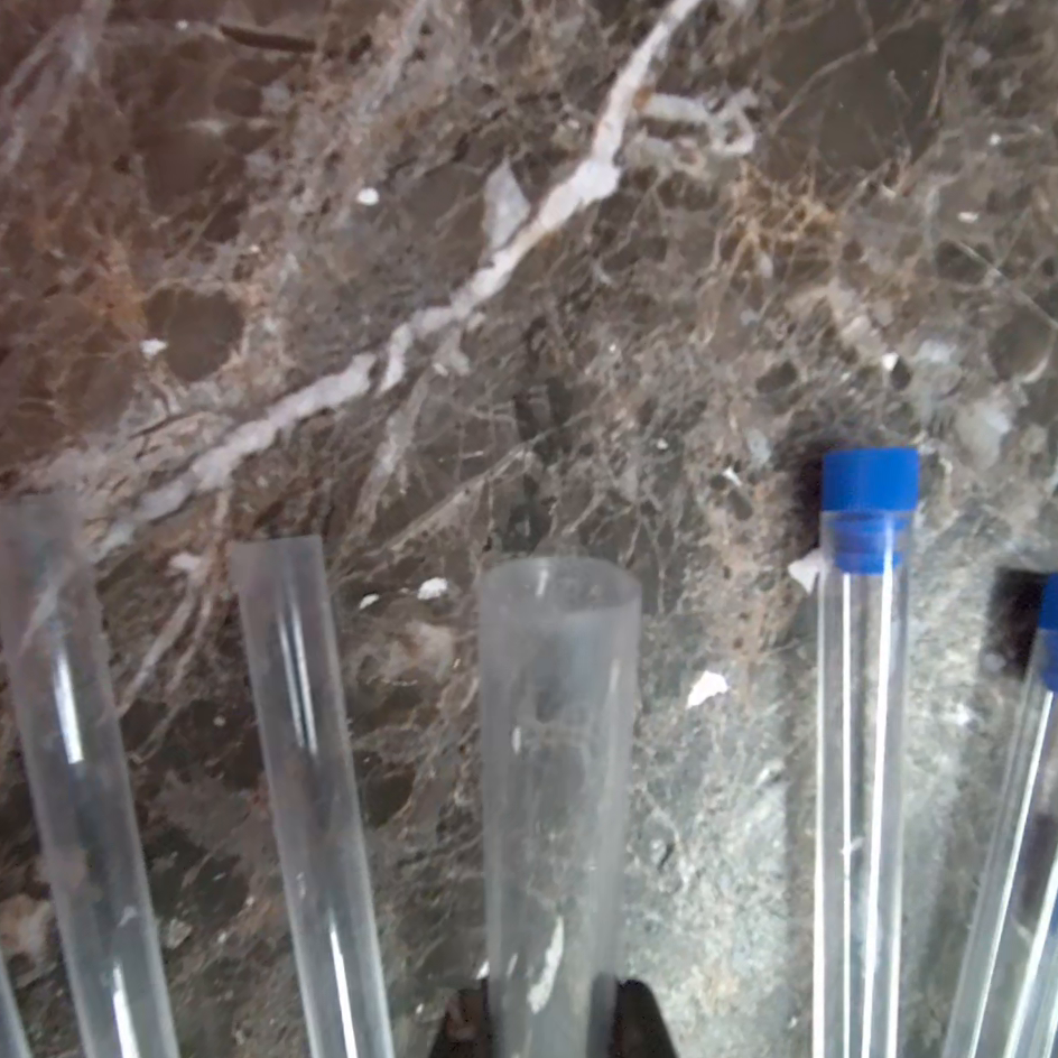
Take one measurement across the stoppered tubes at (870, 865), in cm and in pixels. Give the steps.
True span ≈ 1.7 cm
Opposite edges: (813, 864), (902, 867)
Span in the image = sqrt((902 - 813)^2 + (867 - 864)^2) = 89 px
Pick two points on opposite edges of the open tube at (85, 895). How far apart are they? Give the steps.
True span ≈ 1.8 cm
Opposite edges: (53, 902), (146, 885)
Span in the image = sqrt((146 - 53)^2 + (902 - 885)^2) = 95 px
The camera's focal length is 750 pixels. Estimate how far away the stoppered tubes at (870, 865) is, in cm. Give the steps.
Depth = focal length * true span / span in the image = 750 * 1.7 / 89 = 14.3 cm
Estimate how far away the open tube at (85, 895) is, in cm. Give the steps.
Depth = focal length * true span / span in the image = 750 * 1.8 / 95 = 14.2 cm
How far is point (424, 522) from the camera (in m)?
0.140
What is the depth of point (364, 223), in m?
0.136
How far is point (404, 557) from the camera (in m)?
0.140
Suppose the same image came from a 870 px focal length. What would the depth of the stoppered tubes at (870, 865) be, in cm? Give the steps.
Depth = focal length * true span / span in the image = 870 * 1.7 / 89 = 16.6 cm
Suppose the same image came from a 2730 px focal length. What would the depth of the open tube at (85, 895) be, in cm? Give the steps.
Depth = focal length * true span / span in the image = 2730 * 1.8 / 95 = 51.7 cm
